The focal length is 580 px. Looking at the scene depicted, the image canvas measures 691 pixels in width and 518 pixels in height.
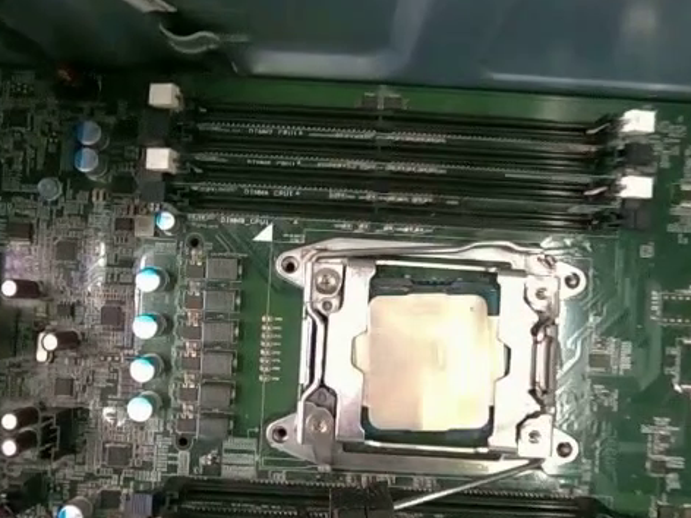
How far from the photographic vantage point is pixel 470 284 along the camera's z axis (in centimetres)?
19.1

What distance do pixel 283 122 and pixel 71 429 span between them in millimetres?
123

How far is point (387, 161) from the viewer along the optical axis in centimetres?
19.5

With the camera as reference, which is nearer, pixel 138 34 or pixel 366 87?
pixel 138 34

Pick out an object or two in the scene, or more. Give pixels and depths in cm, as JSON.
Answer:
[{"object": "thin metal locking lever", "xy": [476, 483], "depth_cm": 18.8}, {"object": "motherboard", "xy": [229, 411], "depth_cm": 18.7}, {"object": "cpu cover", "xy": [327, 351], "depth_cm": 18.5}]

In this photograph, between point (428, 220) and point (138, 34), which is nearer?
point (138, 34)

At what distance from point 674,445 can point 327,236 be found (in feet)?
0.44

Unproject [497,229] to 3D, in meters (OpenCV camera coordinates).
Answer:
(0.050, -0.010, 0.195)

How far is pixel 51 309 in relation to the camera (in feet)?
0.62

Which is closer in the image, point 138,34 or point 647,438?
point 138,34

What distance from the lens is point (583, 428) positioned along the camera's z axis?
19.2 centimetres

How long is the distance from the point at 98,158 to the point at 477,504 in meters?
0.17

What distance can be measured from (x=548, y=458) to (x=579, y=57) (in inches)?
4.97

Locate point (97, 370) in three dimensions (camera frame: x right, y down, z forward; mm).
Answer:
(-82, 37, 187)

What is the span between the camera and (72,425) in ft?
0.61

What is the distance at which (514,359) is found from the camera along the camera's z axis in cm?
18.6

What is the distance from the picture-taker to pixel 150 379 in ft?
0.60

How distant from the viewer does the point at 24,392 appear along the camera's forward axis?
0.19m
